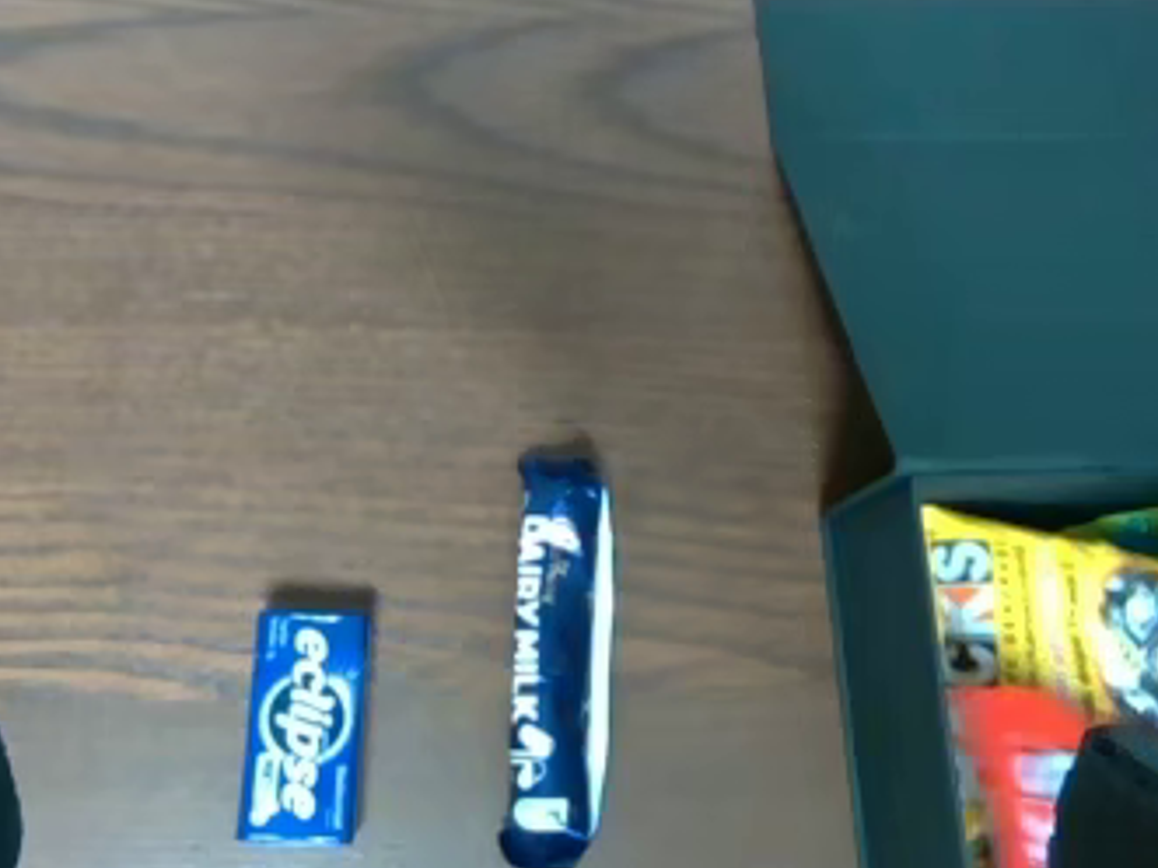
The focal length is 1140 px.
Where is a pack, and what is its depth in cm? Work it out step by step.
Pixel: (313, 719)
Opposite edges: (297, 841), (311, 610)
Span in pixels = sqrt((311 - 297)^2 + (841 - 610)^2) = 231 px
Physical span ≈ 7.6 cm
Depth = focal length * physical span / span in pixels = 1140 * 7.6 / 231 = 37.5 cm
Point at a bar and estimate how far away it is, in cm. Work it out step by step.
Pixel: (561, 638)
Opposite edges: (512, 652), (610, 657)
Span in pixels = sqrt((610 - 512)^2 + (657 - 652)^2) = 98 px
Physical span ≈ 3.6 cm
Depth = focal length * physical span / span in pixels = 1140 * 3.6 / 98 = 41.9 cm
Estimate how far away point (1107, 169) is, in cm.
48.8
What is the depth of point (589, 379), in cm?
45.7
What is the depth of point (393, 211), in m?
0.472
